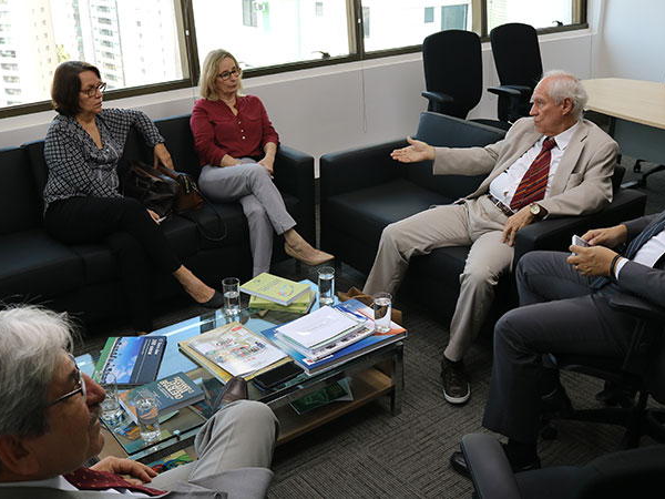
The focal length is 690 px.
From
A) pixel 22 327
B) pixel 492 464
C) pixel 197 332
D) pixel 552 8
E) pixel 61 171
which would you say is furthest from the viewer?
pixel 552 8

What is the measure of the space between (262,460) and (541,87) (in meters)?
2.18

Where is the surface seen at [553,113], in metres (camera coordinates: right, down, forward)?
(0.97, -0.60, 3.05)

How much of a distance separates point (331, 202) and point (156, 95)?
145 cm

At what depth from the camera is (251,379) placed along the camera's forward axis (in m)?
2.33

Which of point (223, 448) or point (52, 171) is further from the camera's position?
point (52, 171)

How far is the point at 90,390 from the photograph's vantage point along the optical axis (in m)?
1.42

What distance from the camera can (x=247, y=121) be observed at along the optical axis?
396 cm

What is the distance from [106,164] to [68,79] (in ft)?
1.46

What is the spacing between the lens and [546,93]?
3.02 m

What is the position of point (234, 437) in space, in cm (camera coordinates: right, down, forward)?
(-22, 43, 158)

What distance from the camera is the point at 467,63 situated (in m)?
5.10

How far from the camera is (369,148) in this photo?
390cm

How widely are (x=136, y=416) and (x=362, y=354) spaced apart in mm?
809

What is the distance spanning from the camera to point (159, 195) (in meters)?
3.50

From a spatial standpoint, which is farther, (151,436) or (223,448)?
(151,436)

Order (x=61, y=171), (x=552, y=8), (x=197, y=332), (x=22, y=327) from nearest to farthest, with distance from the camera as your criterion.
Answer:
(x=22, y=327)
(x=197, y=332)
(x=61, y=171)
(x=552, y=8)

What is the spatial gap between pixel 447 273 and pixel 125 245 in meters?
1.49

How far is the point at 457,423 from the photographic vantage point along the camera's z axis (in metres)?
2.70

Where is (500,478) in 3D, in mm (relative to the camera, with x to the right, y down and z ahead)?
(357, 487, 1475)

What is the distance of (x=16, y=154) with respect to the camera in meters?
3.43

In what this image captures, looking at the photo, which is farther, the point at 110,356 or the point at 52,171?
the point at 52,171

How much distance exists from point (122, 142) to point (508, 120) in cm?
279
